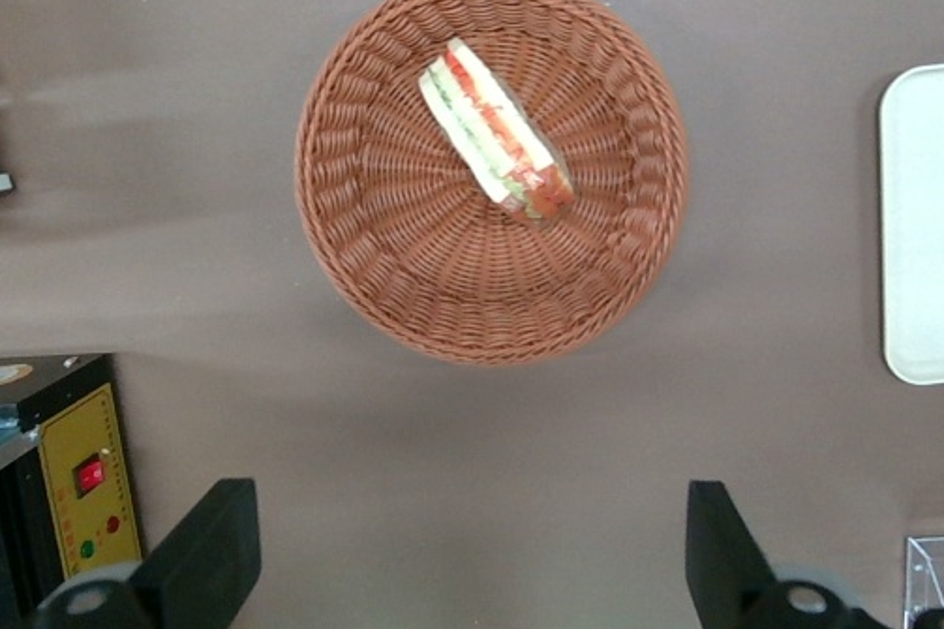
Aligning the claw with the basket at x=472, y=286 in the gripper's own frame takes 35 mm left and 45 mm down.
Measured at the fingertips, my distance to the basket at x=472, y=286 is 444 mm.
